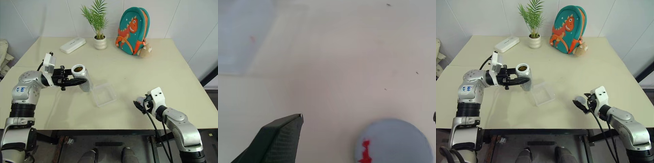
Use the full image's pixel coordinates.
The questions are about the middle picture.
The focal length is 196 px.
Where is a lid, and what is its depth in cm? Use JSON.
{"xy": [394, 156], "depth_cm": 12.3}
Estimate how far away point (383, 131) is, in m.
0.14
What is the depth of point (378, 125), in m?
0.14
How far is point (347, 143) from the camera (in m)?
0.13
